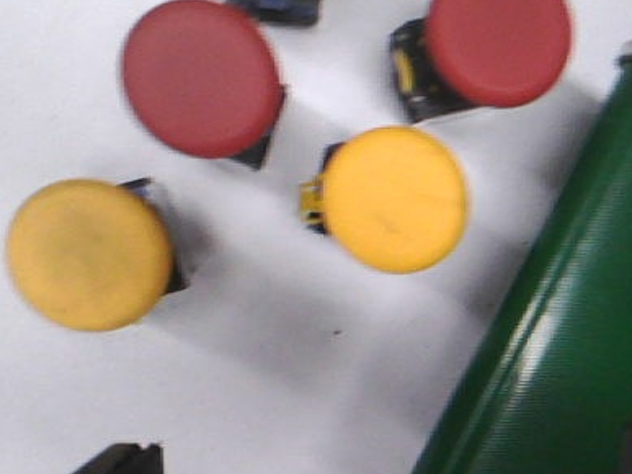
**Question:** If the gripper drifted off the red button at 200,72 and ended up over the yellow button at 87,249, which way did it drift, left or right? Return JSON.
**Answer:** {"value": "left"}

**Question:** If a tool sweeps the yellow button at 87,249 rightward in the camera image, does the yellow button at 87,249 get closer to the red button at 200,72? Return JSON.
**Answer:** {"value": "yes"}

